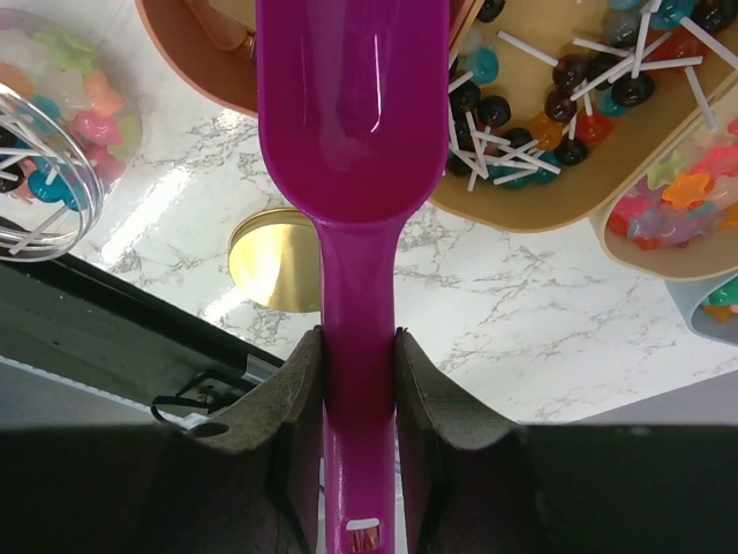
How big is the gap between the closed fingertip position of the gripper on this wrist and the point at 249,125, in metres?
0.133

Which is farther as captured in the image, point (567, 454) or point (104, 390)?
point (104, 390)

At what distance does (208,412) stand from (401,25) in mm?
401

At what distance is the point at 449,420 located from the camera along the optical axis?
0.077 metres

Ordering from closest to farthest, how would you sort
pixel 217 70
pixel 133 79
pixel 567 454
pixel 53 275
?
pixel 567 454 → pixel 217 70 → pixel 133 79 → pixel 53 275

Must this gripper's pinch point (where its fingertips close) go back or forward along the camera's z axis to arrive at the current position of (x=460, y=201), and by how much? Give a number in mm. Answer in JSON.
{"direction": "forward", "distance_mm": 62}

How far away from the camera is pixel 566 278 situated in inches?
12.23

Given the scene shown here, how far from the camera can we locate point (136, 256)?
0.947 ft

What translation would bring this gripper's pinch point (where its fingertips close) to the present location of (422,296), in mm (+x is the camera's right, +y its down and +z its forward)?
(42, -8, 174)

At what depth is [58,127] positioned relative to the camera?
0.168 meters

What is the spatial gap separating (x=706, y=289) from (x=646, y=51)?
144mm

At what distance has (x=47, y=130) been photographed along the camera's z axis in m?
0.175

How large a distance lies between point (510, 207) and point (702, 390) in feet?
1.317

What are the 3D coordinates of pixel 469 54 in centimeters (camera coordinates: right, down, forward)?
(4.3, -9.2, 18.6)

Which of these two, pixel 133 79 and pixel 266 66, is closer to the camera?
pixel 266 66

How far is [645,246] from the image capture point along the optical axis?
0.248m

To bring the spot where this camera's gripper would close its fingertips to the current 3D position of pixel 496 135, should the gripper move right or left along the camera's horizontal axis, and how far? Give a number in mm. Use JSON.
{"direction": "right", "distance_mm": 63}

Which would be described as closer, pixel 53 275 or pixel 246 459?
pixel 246 459

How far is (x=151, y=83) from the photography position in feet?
0.673

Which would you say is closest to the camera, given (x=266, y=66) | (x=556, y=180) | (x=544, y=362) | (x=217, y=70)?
(x=266, y=66)

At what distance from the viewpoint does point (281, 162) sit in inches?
4.56

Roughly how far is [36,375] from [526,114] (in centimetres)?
43.6

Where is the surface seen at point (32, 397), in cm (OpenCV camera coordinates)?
(-31.5, 11.3, 42.1)

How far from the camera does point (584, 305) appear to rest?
0.333m

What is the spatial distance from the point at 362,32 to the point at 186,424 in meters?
0.441

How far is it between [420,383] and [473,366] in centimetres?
31.4

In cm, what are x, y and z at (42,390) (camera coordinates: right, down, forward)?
(-29.8, 10.3, 40.9)
